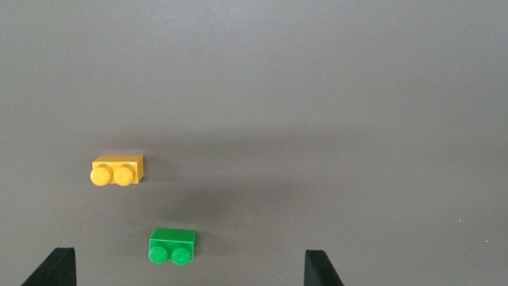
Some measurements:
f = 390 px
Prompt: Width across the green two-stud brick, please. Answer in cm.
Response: 6.4cm.

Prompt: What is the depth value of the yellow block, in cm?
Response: 51.6cm.

